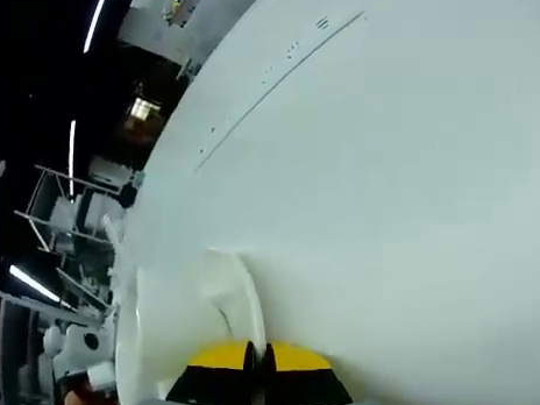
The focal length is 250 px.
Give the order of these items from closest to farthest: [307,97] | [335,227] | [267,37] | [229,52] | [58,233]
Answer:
1. [335,227]
2. [307,97]
3. [267,37]
4. [229,52]
5. [58,233]

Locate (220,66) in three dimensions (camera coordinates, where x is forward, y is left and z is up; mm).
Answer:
(514, 112, 326)

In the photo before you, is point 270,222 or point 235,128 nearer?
point 270,222

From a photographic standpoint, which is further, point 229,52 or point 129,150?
point 129,150

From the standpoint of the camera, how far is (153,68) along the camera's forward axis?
14.328 feet

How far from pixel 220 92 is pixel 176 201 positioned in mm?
211

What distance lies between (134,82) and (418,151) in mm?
5647

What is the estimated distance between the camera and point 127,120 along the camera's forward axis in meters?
4.342

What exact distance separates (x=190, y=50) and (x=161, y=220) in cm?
81.1

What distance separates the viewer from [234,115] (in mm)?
302

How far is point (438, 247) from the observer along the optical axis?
0.079 metres

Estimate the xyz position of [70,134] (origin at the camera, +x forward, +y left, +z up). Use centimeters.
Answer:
(365.9, 401.2, 152.8)

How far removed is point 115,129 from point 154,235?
5.067 m

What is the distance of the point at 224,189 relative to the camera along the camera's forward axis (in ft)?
0.823

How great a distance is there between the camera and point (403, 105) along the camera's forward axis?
0.364 feet

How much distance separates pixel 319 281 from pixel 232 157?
0.583 feet

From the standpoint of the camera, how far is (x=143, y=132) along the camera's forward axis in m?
4.620

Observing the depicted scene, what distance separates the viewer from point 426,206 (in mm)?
88

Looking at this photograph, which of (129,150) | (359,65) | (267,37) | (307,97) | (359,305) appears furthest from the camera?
(129,150)

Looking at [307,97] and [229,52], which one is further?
[229,52]

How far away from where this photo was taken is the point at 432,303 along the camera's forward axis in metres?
0.073

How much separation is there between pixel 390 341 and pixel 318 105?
0.157 m

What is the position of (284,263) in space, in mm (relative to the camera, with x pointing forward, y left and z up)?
(145, -9, -37)
